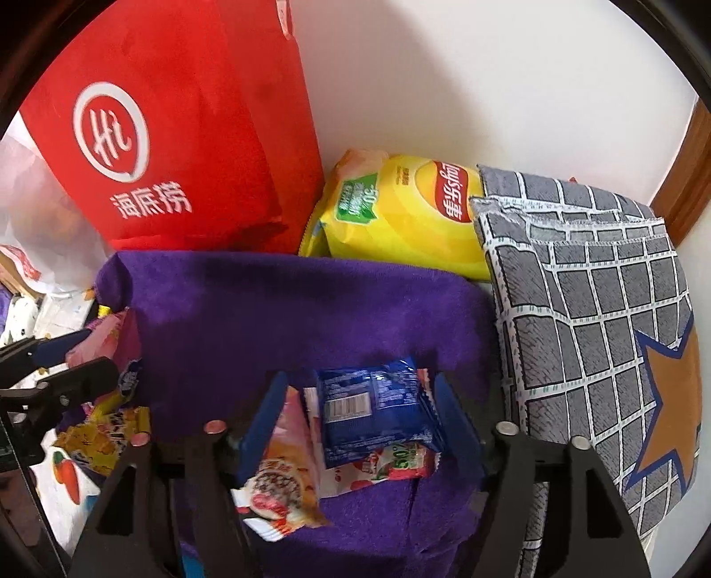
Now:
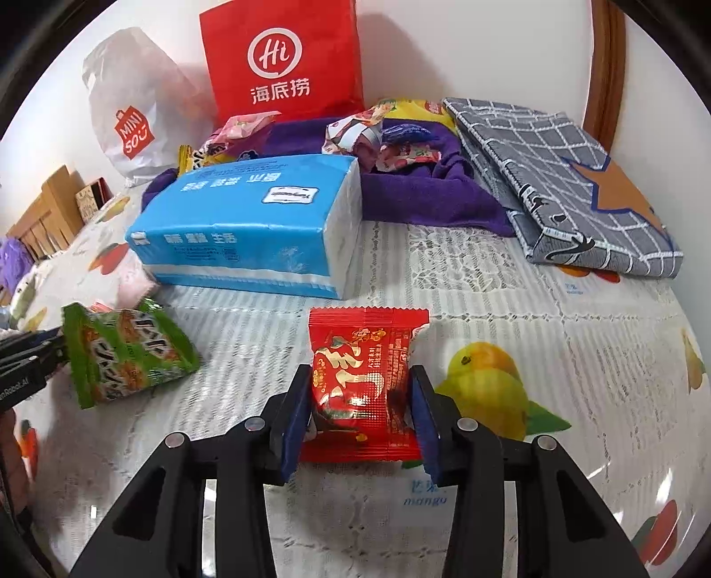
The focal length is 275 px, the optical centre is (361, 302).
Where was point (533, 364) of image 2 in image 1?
out of view
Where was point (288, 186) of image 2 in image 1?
out of view
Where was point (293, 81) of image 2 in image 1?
[158, 187]
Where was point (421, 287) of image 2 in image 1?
out of view
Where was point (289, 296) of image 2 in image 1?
out of view
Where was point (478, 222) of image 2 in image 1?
out of view
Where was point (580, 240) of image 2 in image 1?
out of view
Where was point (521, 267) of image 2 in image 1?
out of view
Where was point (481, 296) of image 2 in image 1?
out of view
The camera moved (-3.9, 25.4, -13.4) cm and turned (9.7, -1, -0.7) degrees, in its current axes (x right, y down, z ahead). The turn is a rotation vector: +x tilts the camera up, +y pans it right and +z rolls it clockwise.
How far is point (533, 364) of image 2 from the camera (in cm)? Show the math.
Same point in image 1: out of view, so can't triangulate
Depth ≈ 12.5 cm
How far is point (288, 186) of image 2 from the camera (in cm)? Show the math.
Same point in image 1: out of view, so can't triangulate
Depth ≈ 13.2 cm
